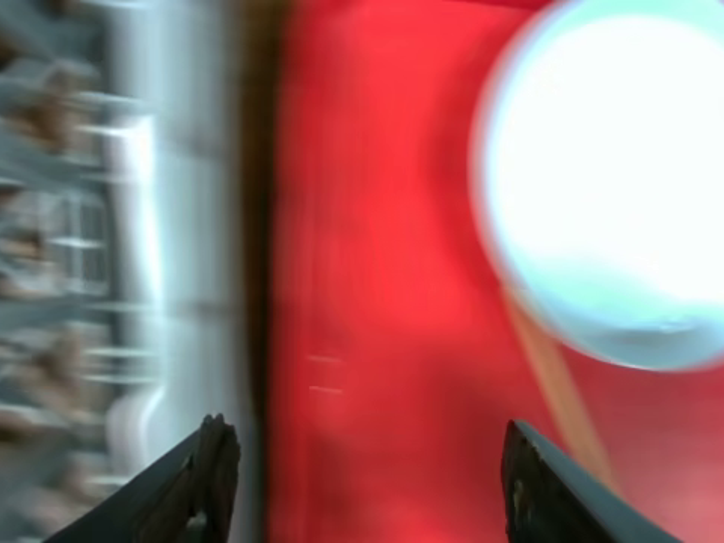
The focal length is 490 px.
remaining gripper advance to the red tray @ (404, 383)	4.4 in
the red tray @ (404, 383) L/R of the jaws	right
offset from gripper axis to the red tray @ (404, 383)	right by 0.7 in, down by 3.0 in
